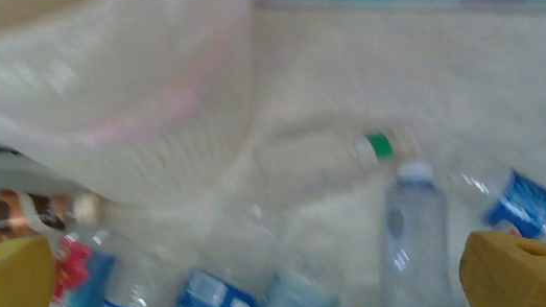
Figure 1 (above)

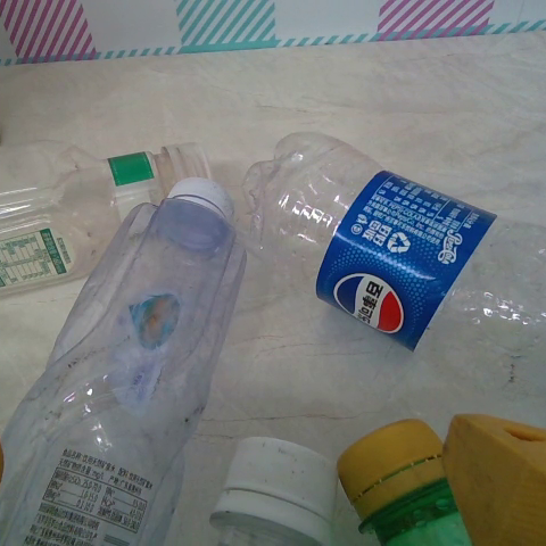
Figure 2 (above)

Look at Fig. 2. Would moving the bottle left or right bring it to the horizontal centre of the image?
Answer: right
